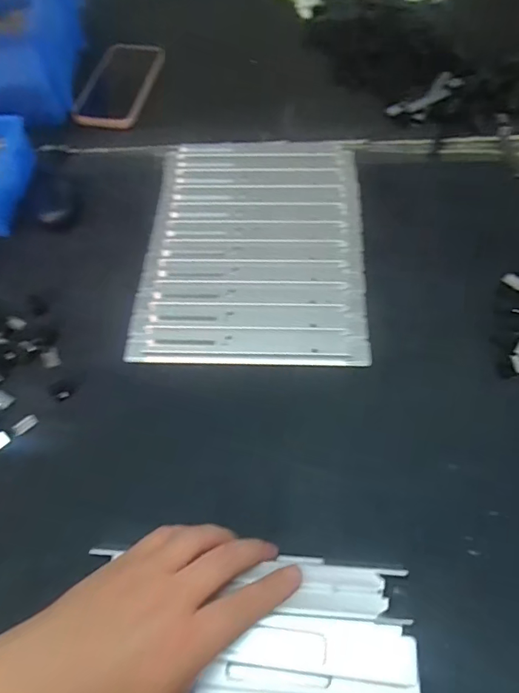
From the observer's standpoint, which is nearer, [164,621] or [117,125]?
[164,621]

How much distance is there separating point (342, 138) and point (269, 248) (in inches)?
7.64

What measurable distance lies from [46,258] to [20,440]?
0.197 metres

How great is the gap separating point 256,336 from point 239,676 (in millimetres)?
250

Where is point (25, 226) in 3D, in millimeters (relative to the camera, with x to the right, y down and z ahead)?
(-254, -130, 506)

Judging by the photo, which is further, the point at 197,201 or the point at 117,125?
the point at 117,125

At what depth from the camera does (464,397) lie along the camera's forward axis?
0.386 metres

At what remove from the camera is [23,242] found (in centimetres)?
50.4

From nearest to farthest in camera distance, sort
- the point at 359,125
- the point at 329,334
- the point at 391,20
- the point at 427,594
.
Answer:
the point at 427,594
the point at 329,334
the point at 359,125
the point at 391,20

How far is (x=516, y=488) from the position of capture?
0.353 meters

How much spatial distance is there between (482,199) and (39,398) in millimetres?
498

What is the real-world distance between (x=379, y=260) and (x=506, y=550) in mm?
276

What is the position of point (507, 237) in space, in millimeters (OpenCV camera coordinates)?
(257, -113, 483)

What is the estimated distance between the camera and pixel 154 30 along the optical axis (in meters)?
0.858

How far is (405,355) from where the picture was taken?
1.339ft

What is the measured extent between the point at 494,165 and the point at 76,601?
579 mm

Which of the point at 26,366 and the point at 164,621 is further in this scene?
the point at 26,366

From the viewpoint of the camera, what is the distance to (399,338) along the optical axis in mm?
419

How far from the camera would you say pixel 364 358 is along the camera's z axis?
1.336ft

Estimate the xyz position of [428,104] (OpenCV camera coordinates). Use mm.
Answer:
(207, -296, 570)

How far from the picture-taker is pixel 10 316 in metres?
0.457

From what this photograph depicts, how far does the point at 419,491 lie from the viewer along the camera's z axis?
0.353 metres

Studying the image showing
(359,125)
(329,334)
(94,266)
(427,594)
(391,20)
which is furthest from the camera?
(391,20)
